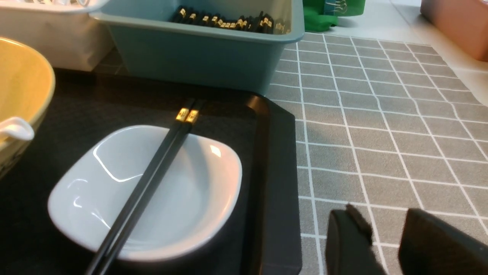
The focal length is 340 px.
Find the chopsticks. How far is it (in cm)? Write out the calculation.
Location: (152, 179)
Endpoints: (137, 183), (153, 193)
Size in the image = √((153 - 137)² + (193 - 183)²) = 19 px
Actual size ≈ 1.4 cm
Depth = focal length · actual size / size in the image = 340 · 1.4 / 19 = 25.1 cm
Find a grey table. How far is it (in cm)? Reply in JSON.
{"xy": [381, 126], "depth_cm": 39.5}
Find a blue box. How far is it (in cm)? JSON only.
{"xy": [206, 53], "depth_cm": 36.4}
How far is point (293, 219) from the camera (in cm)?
25.0
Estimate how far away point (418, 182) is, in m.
0.326
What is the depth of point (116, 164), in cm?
28.5
